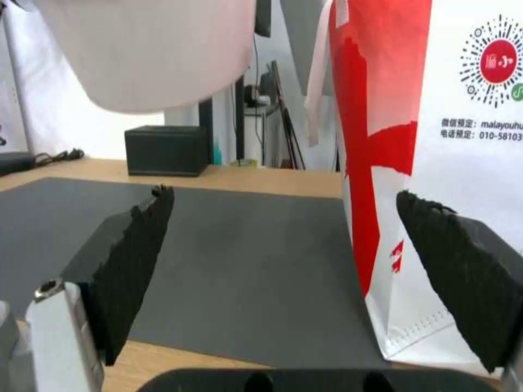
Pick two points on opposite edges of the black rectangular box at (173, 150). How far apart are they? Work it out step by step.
Actual span: about 22.8 cm
Edges: (126, 150), (208, 151)
Span in pixels = sqrt((208 - 126)^2 + (151 - 150)^2) = 82 px
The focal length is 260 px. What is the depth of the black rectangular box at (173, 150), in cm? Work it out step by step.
Distance = focal length * actual span / span in pixels = 260 * 22.8 / 82 = 72.3 cm
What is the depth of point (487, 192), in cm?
20.1
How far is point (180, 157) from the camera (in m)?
0.727
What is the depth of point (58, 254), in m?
0.404
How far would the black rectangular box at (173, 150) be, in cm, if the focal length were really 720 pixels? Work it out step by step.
Distance = focal length * actual span / span in pixels = 720 * 22.8 / 82 = 200.2 cm
